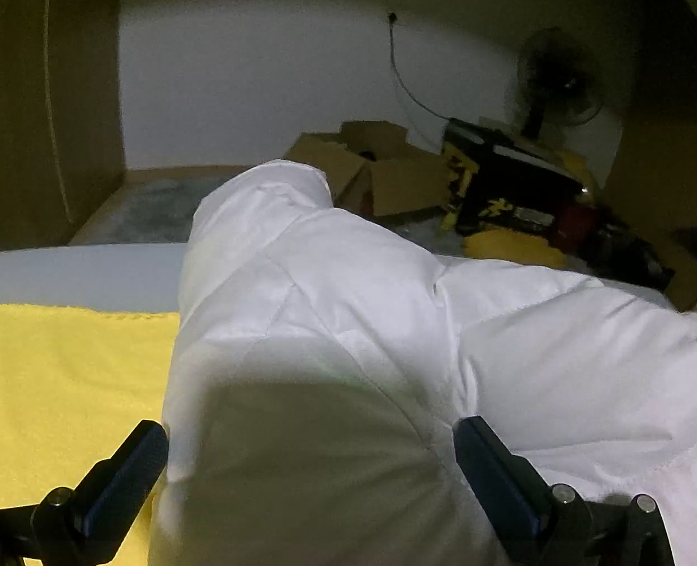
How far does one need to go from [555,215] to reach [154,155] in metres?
1.812

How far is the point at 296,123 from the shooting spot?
1377 millimetres

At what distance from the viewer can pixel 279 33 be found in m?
1.110

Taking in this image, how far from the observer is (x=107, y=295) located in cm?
25.1

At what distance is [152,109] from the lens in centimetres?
120.1

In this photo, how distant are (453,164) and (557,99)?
610 millimetres

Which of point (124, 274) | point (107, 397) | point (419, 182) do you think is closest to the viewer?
point (107, 397)

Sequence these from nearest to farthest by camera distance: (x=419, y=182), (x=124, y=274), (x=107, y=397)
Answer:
(x=107, y=397), (x=124, y=274), (x=419, y=182)

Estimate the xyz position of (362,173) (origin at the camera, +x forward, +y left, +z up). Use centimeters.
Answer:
(97.0, -4.4, 32.0)

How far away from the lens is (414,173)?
3.617 feet

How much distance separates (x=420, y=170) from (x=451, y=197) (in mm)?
263

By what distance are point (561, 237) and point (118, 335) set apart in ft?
5.424

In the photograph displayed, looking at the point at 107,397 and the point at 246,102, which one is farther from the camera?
the point at 246,102

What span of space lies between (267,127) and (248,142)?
0.354ft

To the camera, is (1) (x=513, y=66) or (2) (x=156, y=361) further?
(1) (x=513, y=66)

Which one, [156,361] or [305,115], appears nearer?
[156,361]

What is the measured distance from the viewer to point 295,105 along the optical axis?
4.345 feet

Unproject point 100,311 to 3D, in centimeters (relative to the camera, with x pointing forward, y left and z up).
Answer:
(23.3, 20.7, -1.9)

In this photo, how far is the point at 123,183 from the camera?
4.265ft

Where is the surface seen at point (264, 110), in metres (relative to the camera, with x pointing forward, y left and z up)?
(1.317, 0.336, 0.752)

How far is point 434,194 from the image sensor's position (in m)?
1.206

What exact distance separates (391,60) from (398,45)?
81mm

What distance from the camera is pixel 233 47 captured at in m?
1.114
